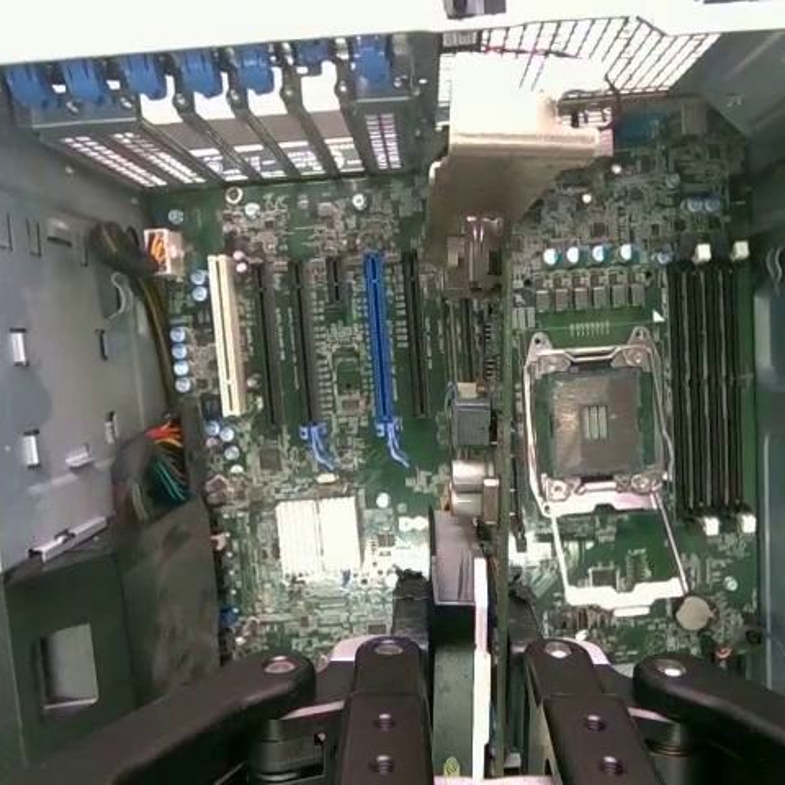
Q1. How far is the motherboard at 342,376 located from the CPU socket at 592,399? Measure in centimeters. Digits only.
A1. 13.9

Q2. how wide the CPU socket is? Measure in centimeters. Digits only.
A2. 7.8

